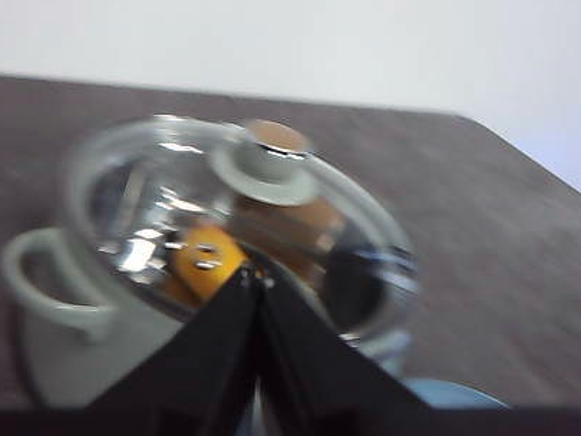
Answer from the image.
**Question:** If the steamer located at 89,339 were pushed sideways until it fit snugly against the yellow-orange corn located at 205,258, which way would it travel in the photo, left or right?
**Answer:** right

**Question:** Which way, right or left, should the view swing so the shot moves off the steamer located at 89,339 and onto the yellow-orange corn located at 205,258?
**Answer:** right

